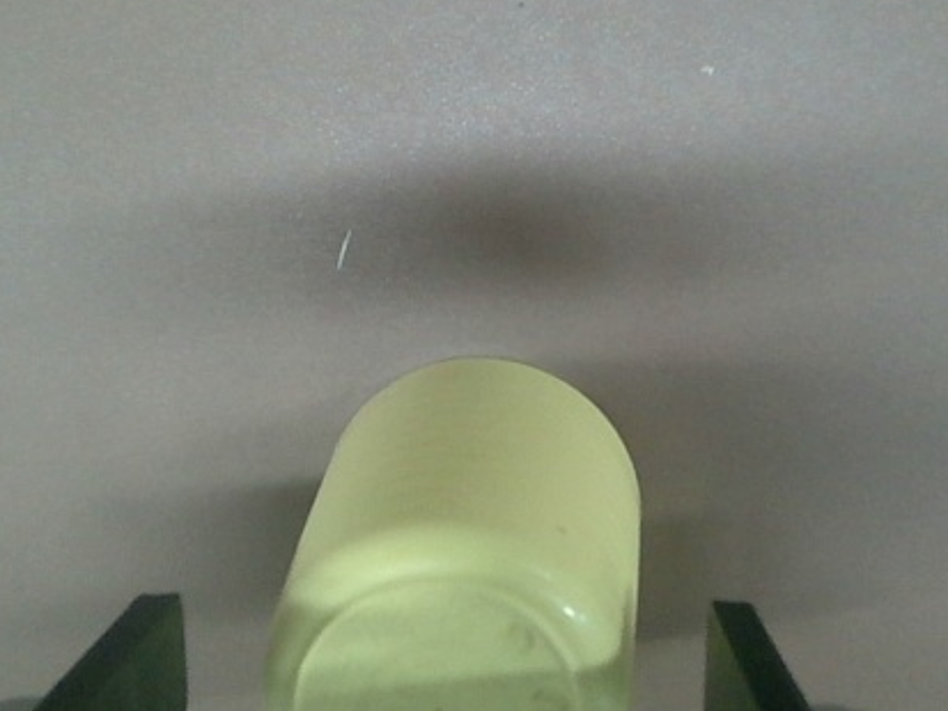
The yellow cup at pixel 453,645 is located 3.6 centimetres from the end effector's fingertips.
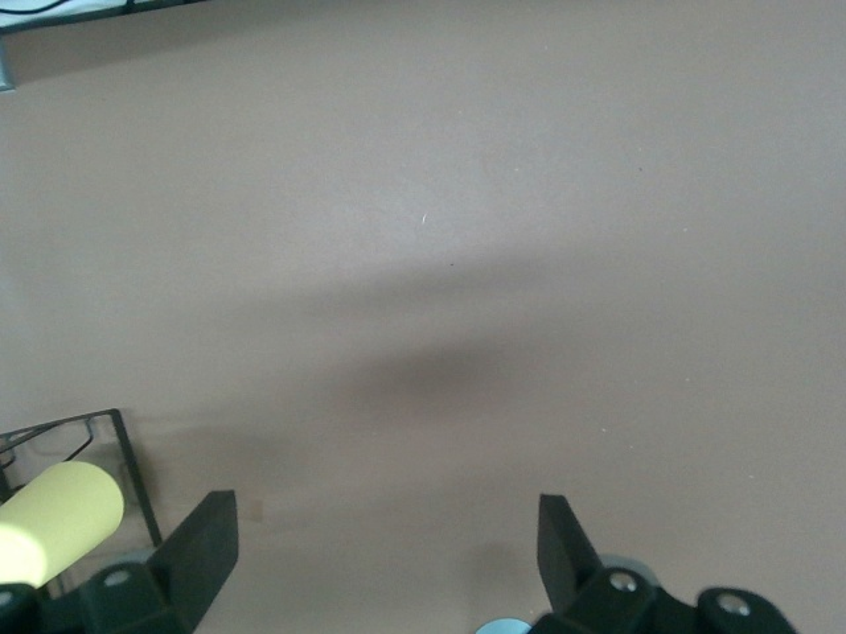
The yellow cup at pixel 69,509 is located 36.5 centimetres from the end effector's fingertips.
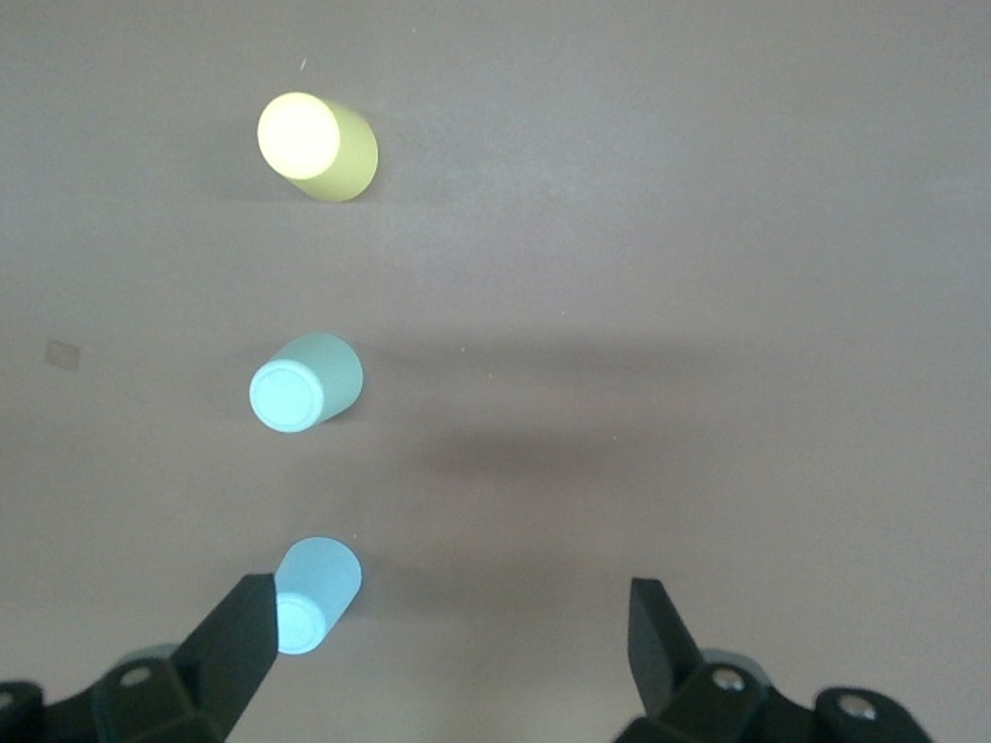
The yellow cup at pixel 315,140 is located 34.6 centimetres from the end effector's fingertips.
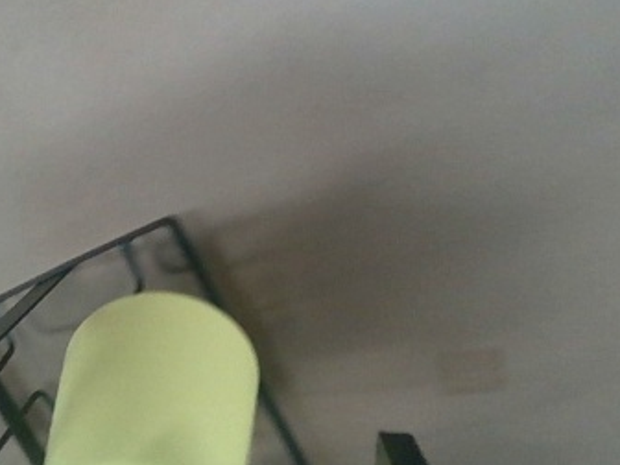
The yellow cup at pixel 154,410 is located 2.7 centimetres from the end effector's fingertips.
